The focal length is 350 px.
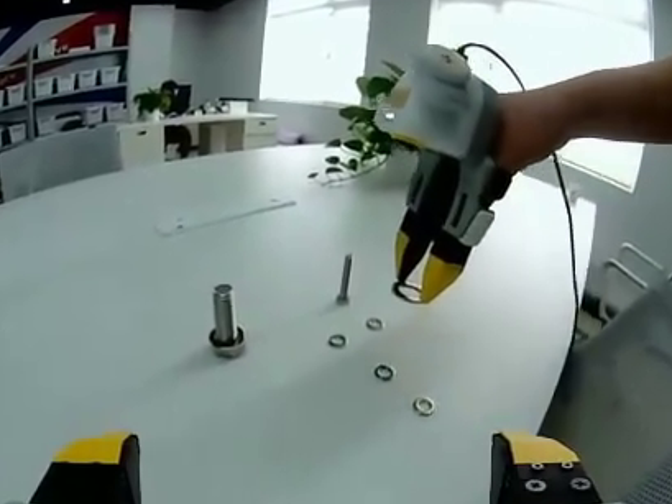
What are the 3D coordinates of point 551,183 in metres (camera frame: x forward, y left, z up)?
(1.950, -1.417, 0.485)

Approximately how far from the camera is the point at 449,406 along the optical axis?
27.1cm

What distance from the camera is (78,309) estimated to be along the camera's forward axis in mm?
323

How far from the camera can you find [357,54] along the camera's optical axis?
108.77 inches

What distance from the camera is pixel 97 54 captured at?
10.397ft

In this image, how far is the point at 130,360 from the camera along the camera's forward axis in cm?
27.1

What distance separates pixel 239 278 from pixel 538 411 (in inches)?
14.82

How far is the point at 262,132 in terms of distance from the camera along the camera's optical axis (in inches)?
115.08

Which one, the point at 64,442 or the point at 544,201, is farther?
the point at 544,201

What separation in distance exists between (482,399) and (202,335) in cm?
27.8

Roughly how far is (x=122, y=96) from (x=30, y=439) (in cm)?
480.6

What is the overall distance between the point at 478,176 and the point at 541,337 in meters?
0.268

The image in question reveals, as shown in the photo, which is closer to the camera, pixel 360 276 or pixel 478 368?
pixel 478 368

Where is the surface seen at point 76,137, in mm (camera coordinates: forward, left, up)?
(873, 841, 412)

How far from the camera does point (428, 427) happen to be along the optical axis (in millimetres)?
250

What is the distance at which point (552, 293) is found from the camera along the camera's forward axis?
495mm

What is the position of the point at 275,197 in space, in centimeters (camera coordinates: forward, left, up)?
(75.7, 13.3, 12.1)

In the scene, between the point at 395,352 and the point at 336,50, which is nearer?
the point at 395,352

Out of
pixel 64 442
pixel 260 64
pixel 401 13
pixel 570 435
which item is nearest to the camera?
pixel 64 442

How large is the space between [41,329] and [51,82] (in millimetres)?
4734

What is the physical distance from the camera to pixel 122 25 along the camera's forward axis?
333.4 centimetres

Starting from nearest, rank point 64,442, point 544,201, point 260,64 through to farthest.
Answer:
point 64,442, point 544,201, point 260,64

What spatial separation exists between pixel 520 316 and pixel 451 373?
0.178 m
